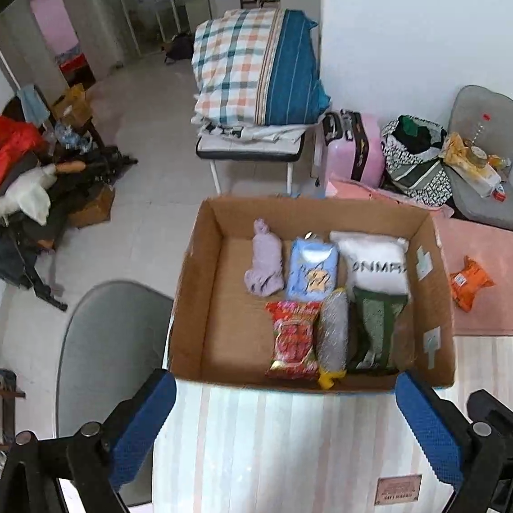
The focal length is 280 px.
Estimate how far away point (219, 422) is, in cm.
37.2
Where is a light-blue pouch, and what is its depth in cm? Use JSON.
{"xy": [313, 259], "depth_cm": 42.9}
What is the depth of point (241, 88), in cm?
83.9
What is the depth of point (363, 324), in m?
0.357
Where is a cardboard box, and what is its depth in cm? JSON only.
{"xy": [220, 337], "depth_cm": 41.0}
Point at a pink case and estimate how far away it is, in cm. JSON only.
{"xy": [353, 156], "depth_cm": 92.3}
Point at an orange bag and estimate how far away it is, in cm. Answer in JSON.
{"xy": [471, 279], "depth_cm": 39.9}
